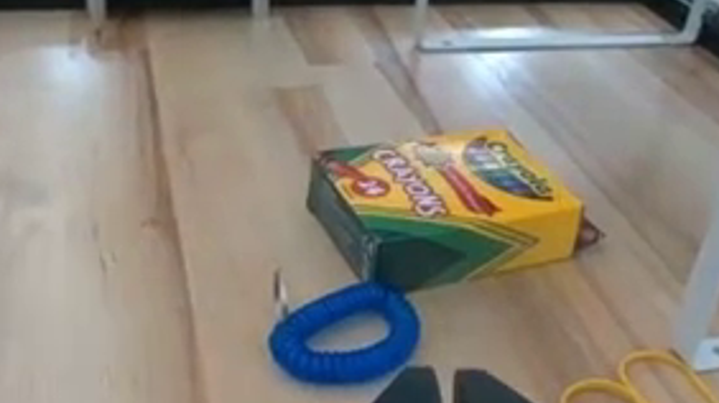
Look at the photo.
the point at 567,159 depth estimate:
437 millimeters.
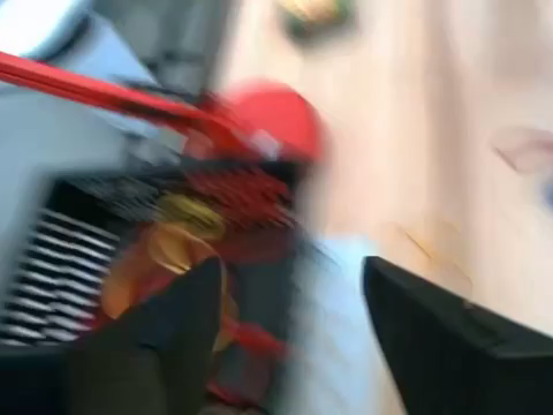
the point at 120,281 depth estimate:
213 millimeters.
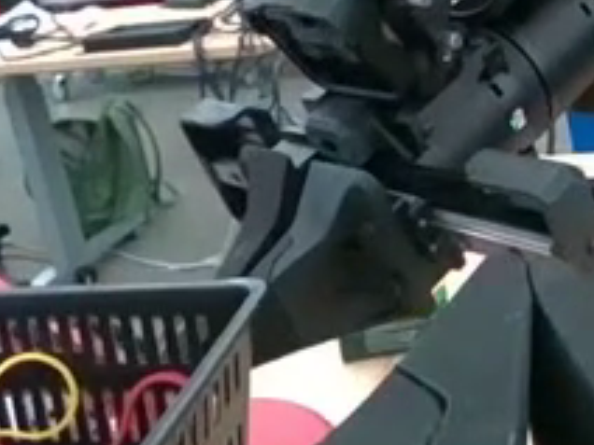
the point at 399,113 depth estimate:
285 millimeters.
